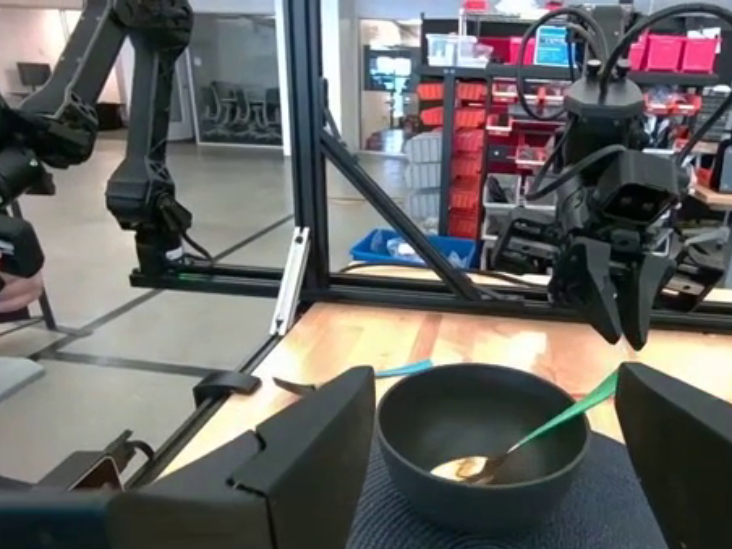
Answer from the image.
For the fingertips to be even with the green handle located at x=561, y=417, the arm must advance 23 centimetres.
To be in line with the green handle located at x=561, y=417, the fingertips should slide 8 centimetres to the right.
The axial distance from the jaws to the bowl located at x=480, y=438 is 26 centimetres.
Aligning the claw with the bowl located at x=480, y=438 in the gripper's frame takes 2 centimetres to the right and 20 centimetres down.
